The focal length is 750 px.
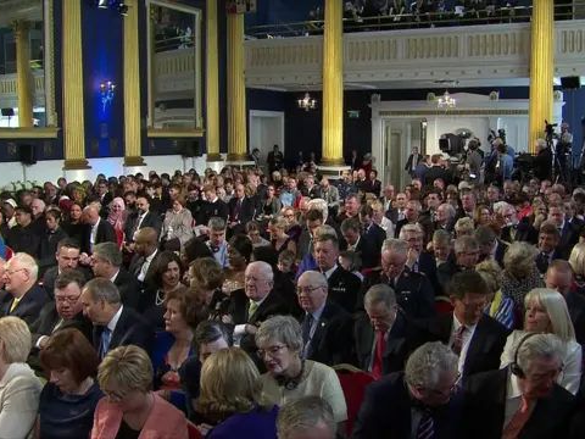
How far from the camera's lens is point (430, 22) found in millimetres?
17572

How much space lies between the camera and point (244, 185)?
12.2 metres

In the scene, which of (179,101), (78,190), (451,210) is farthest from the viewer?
(179,101)

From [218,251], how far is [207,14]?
45.4ft

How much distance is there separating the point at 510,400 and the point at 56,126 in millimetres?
14155

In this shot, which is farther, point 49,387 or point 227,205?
point 227,205

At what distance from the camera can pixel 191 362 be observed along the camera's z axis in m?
3.72

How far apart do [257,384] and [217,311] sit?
2.02 metres

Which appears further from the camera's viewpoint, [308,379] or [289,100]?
[289,100]

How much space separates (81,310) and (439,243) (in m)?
2.99

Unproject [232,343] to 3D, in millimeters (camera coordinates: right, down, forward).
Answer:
(-322, 662, 4001)

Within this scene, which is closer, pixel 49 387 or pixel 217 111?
pixel 49 387

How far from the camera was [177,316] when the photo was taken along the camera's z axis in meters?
4.23

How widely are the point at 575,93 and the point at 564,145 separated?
21.7 ft

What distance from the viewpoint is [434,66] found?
17476mm

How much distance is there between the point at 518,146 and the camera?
20.6m

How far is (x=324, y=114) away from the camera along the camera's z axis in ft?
60.7

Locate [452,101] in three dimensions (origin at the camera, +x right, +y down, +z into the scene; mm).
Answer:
(4414, -3240, 20432)

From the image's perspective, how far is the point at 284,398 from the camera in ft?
11.2

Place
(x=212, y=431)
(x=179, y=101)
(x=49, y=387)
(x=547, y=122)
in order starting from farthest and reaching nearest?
(x=179, y=101) → (x=547, y=122) → (x=49, y=387) → (x=212, y=431)

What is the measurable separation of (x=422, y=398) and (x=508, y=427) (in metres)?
0.43

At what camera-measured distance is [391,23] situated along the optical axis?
18.3 meters

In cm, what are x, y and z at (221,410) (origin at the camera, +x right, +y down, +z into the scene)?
(-28, 74, 292)
